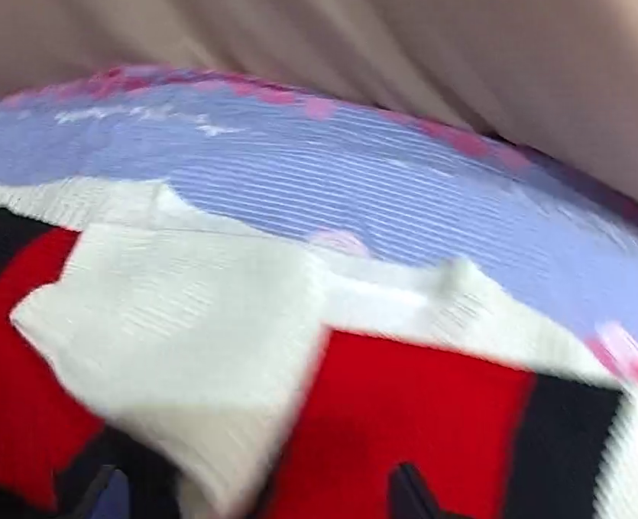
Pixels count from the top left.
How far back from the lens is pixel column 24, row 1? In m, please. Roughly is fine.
0.41
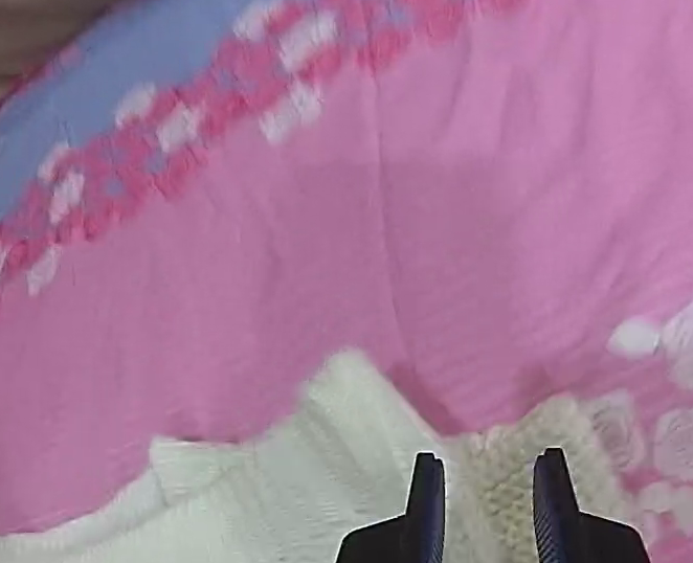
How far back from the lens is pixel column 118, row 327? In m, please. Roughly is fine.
0.32
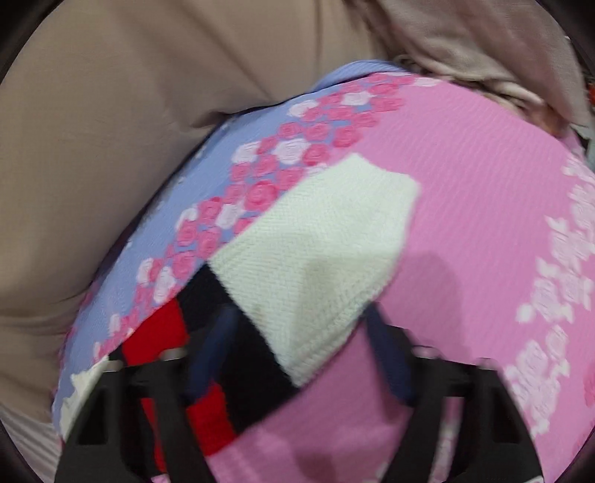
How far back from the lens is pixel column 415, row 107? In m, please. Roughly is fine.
0.15
